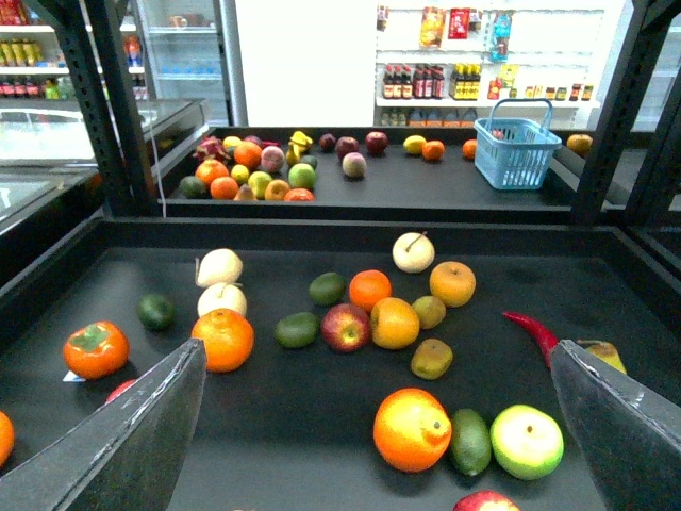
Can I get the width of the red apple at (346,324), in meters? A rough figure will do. 0.08 m
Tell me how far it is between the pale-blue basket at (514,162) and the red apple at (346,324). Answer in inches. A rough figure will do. 36 in
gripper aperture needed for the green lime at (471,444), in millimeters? 50 mm
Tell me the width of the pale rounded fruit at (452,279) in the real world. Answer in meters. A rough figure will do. 0.09 m
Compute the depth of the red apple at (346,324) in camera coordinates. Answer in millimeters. 697 mm
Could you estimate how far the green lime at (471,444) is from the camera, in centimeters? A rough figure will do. 53 cm
